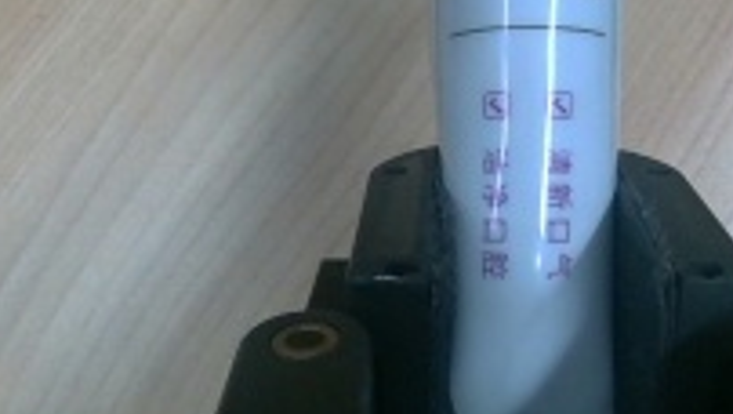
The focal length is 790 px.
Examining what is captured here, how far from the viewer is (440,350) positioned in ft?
0.25

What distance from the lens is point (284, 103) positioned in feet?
0.62

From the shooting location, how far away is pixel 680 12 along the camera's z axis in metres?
0.17

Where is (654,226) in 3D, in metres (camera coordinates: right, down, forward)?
(0.028, 0.002, 0.073)

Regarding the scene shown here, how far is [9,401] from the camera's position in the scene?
7.56 inches

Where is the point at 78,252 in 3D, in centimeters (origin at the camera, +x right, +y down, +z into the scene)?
(-6.7, 1.1, 19.2)

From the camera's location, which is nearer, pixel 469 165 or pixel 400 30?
pixel 469 165

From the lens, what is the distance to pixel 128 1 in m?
0.20

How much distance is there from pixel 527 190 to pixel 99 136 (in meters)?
0.14

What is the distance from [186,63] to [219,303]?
5.7cm

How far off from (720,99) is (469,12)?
0.12m

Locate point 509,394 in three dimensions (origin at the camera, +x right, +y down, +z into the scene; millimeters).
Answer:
(14, 18, 76)

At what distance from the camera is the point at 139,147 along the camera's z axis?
0.19m

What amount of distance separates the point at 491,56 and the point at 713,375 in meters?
0.04

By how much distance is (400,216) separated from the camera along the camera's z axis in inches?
3.17

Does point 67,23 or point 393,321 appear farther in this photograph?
point 67,23

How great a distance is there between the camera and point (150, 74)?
0.635 feet

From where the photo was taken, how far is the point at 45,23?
0.653 feet

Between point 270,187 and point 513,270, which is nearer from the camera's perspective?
point 513,270

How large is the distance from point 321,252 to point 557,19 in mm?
118

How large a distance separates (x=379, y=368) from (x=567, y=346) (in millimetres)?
18
